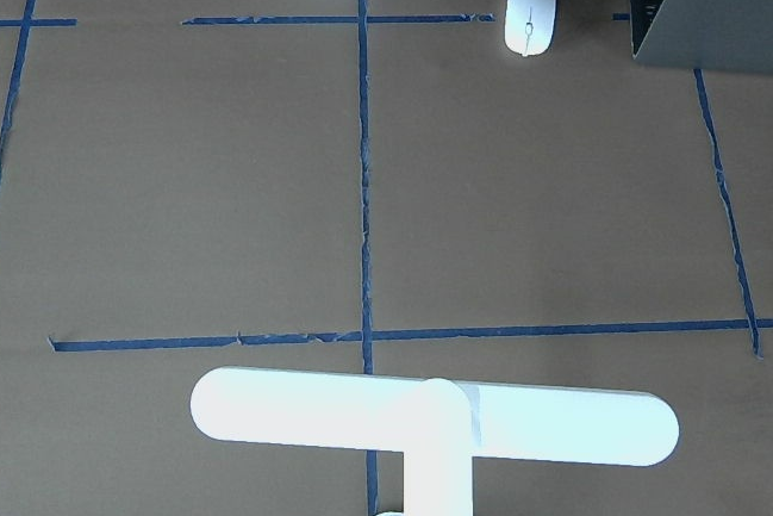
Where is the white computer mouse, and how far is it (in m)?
(529, 29), 0.973 m
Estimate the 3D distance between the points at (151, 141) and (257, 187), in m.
0.134
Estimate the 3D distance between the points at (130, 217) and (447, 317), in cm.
35.5
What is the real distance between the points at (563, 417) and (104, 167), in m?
0.633
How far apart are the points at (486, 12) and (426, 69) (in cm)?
11.5
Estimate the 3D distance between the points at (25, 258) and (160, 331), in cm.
16.6
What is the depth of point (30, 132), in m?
0.916
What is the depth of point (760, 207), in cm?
91.8
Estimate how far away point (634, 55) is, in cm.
97.9
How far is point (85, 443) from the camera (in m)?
0.781
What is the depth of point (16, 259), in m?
0.851
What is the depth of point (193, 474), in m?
0.776
